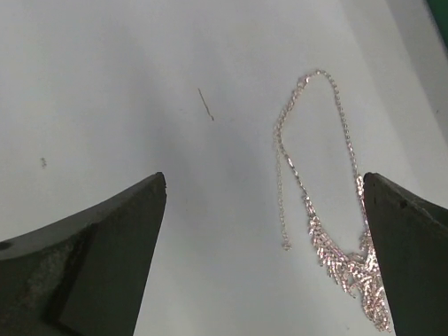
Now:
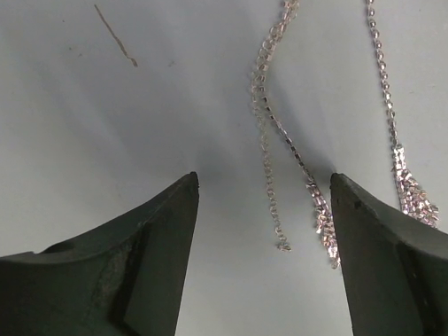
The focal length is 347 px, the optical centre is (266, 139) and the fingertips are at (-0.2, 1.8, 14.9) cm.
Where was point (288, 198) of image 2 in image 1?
[291, 208]
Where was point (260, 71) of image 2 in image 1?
[279, 126]
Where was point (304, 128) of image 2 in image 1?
[302, 162]
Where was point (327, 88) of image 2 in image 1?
[315, 138]
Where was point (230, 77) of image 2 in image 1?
[263, 129]
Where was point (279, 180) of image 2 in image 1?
[286, 194]
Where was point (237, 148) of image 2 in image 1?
[263, 170]
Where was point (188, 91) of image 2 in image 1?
[239, 135]
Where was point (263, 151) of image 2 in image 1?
[278, 174]
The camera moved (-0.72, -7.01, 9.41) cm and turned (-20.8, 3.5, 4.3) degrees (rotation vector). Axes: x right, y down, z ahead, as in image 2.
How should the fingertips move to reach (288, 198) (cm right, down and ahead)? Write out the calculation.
In image 1: (291, 208)
Lens distortion: small
With the camera's turn undone = (291, 208) rotated by (20.8, -3.5, -4.3) degrees = (270, 79)
Disparity in y = 79 - 198 = -119 px
Pixels from centre = 79 - 139 = -60 px
Depth = (focal length × move down - pixels from centre × move ahead) / disparity = (347 × (-7.01) - (-60) × 9.41) / (-119) = (-2432.47 - (-564.6)) / (-119) = -1867.87 / (-119) = 15.7 cm
Right of the camera = (x - centre x) × depth / focal length = (288 - 266) × 15.7 / 347 = 1.0 cm
Down from the camera = (y - centre y) × depth / focal length = (198 - 139) × 15.7 / 347 = 2.7 cm
Offset = (right, down, depth) - fingertips = (1.0, 2.7, 15.7) - (-0.2, 1.8, 14.9) = (1.2, 0.9, 0.8) cm
Between the fingers? maybe
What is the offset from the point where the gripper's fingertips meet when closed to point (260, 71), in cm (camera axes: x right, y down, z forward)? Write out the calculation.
In image 1: (279, 126)
Lens distortion: small
With the camera's turn undone = (279, 126) rotated by (20.8, -3.5, -4.3) degrees = (252, -8)
Disparity in y = -8 - 71 = -79 px
Pixels from centre = -8 - 139 = -147 px
Depth = (focal length × move down - pixels from centre × move ahead) / disparity = (347 × (-7.01) - (-147) × 9.41) / (-79) = (-2432.47 - (-1383.27)) / (-79) = -1049.2 / (-79) = 13.3 cm
Right of the camera = (x - centre x) × depth / focal length = (260 - 266) × 13.3 / 347 = -0.2 cm
Down from the camera = (y - centre y) × depth / focal length = (71 - 139) × 13.3 / 347 = -2.6 cm
Offset = (right, down, depth) - fingertips = (-0.2, -2.6, 13.3) - (-0.2, 1.8, 14.9) = (0.0, -4.4, -1.6) cm
Between the fingers? no
